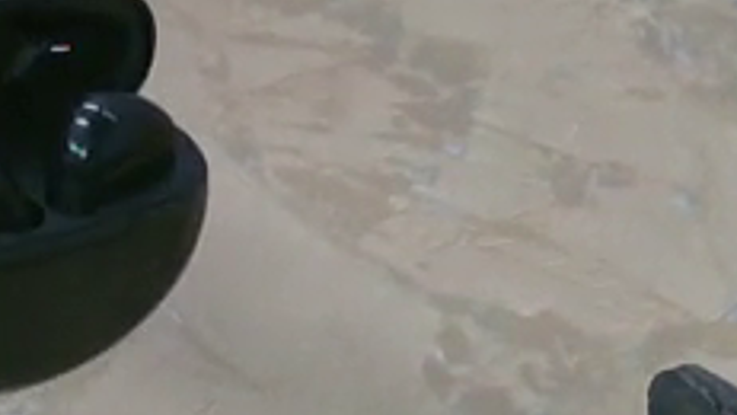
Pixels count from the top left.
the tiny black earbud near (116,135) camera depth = 15.8 centimetres.
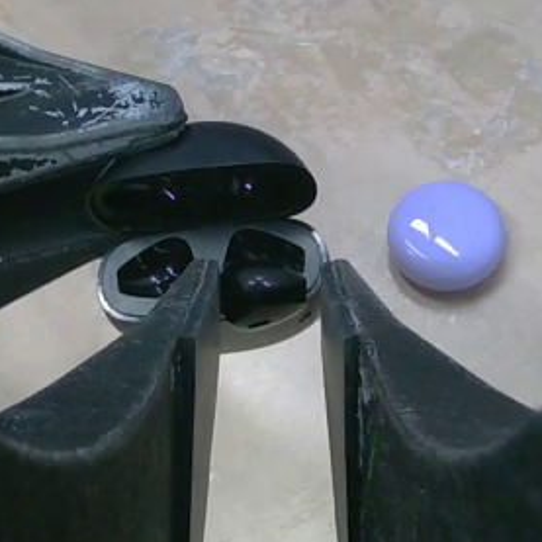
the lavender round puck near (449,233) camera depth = 32.0 centimetres.
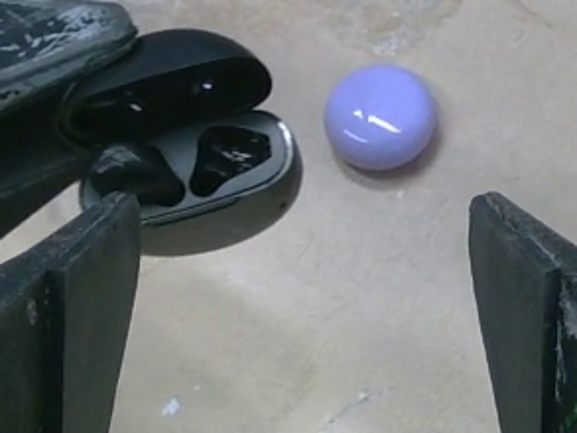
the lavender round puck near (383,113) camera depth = 33.7 centimetres.
